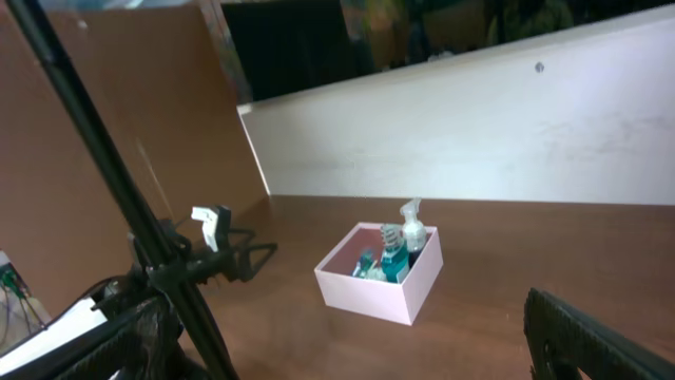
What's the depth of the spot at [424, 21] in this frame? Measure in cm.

96.8

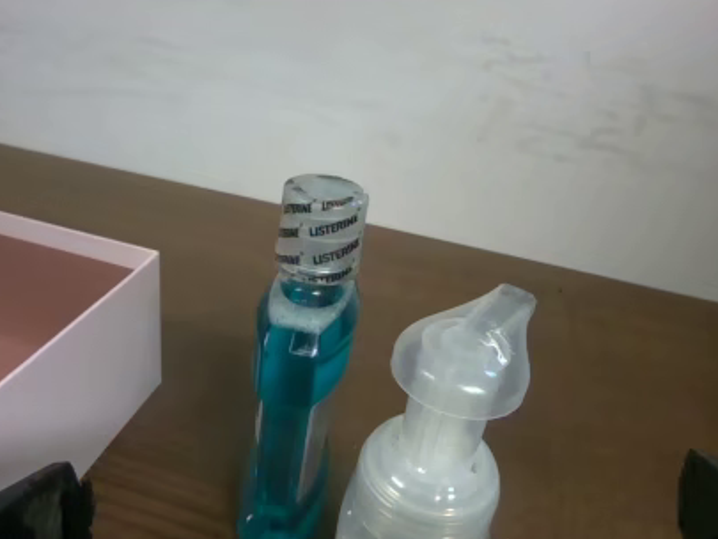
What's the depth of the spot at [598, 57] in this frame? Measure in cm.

51.6

